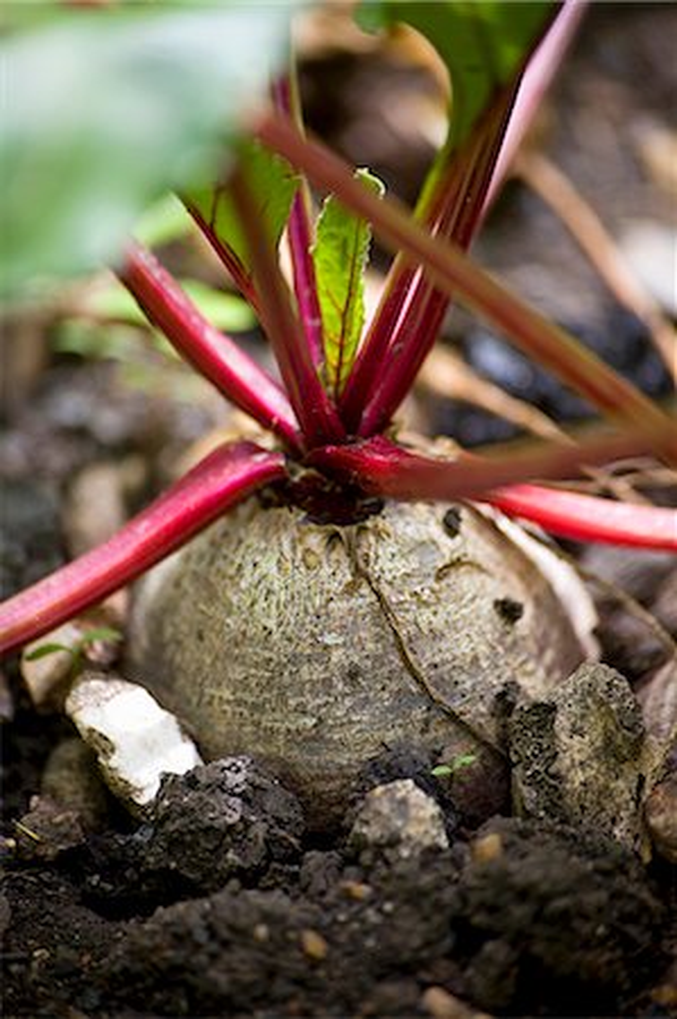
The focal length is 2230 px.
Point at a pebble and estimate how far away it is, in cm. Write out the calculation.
Position in the image: (583, 757)
Opposite edges: (573, 673), (596, 834)
Size in pixels = √((596 - 573)² + (834 - 673)²) = 163 px
Physical size ≈ 2.8 cm
Distance from the camera = focal length · physical size / size in pixels = 2230 · 2.8 / 163 = 38.3 cm
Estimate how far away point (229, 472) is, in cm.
42.3
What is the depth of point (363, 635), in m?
0.413
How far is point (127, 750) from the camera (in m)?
0.410
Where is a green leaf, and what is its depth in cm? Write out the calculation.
Position in the image: (343, 284)
Opposite edges: (336, 395), (358, 170)
Size in pixels = √((358 - 336)² + (395 - 170)²) = 226 px
Physical size ≈ 4.1 cm
Distance from the camera = focal length · physical size / size in pixels = 2230 · 4.1 / 226 = 40.5 cm
